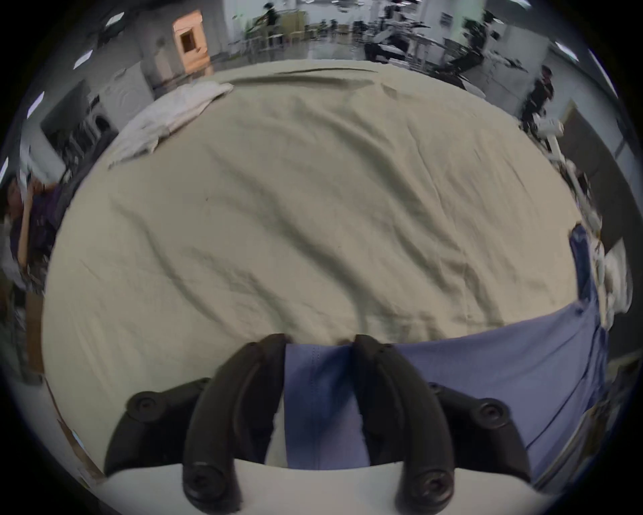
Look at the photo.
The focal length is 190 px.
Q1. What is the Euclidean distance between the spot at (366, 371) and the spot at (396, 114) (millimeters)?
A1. 329 mm

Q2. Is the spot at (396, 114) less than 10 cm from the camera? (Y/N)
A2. N

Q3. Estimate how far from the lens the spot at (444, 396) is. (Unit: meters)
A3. 0.054 m

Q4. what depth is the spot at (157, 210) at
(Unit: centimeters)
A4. 15.8 cm

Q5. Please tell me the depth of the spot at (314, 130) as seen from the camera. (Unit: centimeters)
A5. 19.8 cm

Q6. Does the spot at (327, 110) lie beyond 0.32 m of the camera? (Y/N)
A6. N

